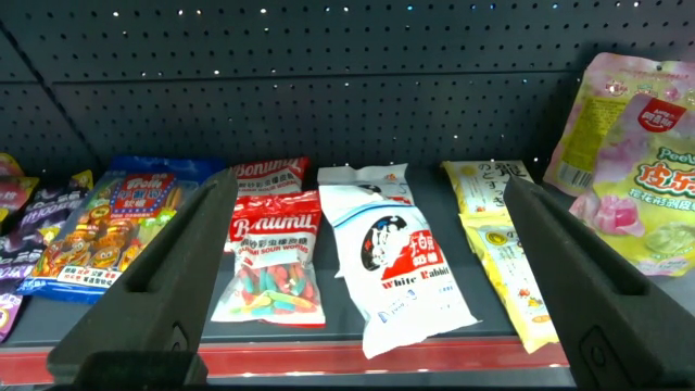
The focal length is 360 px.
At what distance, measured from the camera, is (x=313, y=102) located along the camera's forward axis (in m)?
0.509

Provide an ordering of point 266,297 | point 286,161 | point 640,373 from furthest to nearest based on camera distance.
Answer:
point 286,161 > point 266,297 > point 640,373

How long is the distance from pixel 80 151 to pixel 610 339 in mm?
686

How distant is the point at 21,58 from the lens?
0.452 m

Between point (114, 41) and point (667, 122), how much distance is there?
0.668m

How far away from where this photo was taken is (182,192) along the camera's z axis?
502mm

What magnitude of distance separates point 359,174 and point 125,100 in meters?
0.353

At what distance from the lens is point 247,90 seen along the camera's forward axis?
1.615 ft

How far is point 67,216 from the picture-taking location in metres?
0.492

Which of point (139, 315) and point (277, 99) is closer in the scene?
point (139, 315)

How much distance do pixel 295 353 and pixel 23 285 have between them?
0.328 m

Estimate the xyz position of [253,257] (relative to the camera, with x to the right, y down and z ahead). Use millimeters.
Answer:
(-113, 70, 437)

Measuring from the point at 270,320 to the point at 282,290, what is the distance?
1.42 inches

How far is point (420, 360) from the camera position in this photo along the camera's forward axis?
41.0cm

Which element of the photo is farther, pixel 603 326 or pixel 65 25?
pixel 65 25

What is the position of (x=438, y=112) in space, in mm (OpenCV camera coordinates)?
(137, -132, 525)

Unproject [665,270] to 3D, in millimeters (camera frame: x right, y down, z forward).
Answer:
(414, 90, 453)

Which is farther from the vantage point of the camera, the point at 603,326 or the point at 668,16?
the point at 668,16

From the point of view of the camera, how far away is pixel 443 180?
22.57 inches

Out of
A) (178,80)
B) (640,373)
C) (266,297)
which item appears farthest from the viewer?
(178,80)

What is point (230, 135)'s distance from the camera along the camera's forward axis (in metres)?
0.545

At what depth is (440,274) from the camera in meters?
0.409

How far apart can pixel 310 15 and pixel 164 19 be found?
0.175 metres
